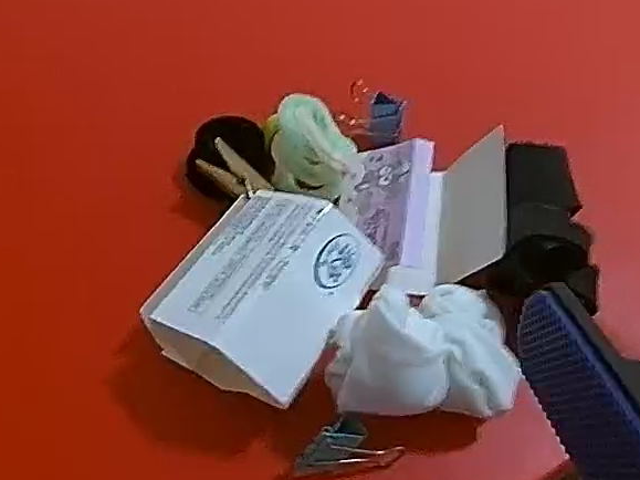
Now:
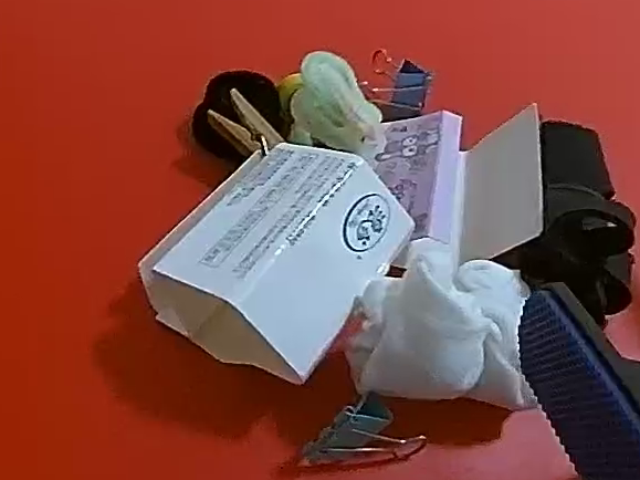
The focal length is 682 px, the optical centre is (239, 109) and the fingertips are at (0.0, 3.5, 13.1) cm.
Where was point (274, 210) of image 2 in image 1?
[251, 257]
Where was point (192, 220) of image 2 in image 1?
[182, 270]
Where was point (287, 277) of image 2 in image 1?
[265, 317]
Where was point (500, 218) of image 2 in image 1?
[468, 240]
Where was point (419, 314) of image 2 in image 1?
[378, 347]
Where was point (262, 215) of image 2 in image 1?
[241, 263]
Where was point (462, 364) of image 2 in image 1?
[425, 385]
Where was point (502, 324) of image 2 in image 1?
[463, 346]
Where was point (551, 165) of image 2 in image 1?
[515, 187]
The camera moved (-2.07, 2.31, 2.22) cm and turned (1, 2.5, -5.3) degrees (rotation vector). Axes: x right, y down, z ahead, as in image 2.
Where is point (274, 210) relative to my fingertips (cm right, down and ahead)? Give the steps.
Match in image 1: (251, 257)
Lens distortion: small
With the camera's turn undone = (251, 257) rotated by (-1, -2.5, 5.3) degrees = (207, 269)
Disparity in x = 207 - 274 = -67 px
Pixels from centre = 207 - 239 = -32 px
Depth = (focal length × move right - pixels from centre × move ahead) / disparity = (682 × (-2.07) - (-32) × 2.22) / (-67) = (-1411.74 - (-71.04)) / (-67) = -1340.7 / (-67) = 20.0 cm
Right of the camera = (x - centre x) × depth / focal length = (274 - 239) × 20.0 / 682 = 1.0 cm
Down from the camera = (y - centre y) × depth / focal length = (210 - 109) × 20.0 / 682 = 3.0 cm
Offset = (right, down, depth) - fingertips = (1.0, 3.0, 20.0) - (0.0, 3.5, 13.1) = (1.0, -0.5, 6.9) cm
Would the fingertips close on that exact spot? no
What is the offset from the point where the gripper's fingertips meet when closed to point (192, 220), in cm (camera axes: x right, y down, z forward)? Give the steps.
Match in image 1: (182, 270)
Lens distortion: small
With the camera's turn undone = (182, 270) rotated by (-1, -2.5, 5.3) degrees = (136, 276)
Disparity in x = 136 - 192 = -56 px
Pixels from centre = 136 - 239 = -103 px
Depth = (focal length × move right - pixels from centre × move ahead) / disparity = (682 × (-2.07) - (-103) × 2.22) / (-56) = (-1411.74 - (-228.66)) / (-56) = -1183.08 / (-56) = 21.1 cm
Right of the camera = (x - centre x) × depth / focal length = (192 - 239) × 21.1 / 682 = -1.5 cm
Down from the camera = (y - centre y) × depth / focal length = (220 - 109) × 21.1 / 682 = 3.4 cm
Offset = (right, down, depth) - fingertips = (-1.5, 3.4, 21.1) - (0.0, 3.5, 13.1) = (-1.5, -0.1, 8.0) cm
Would the fingertips close on that exact spot? no
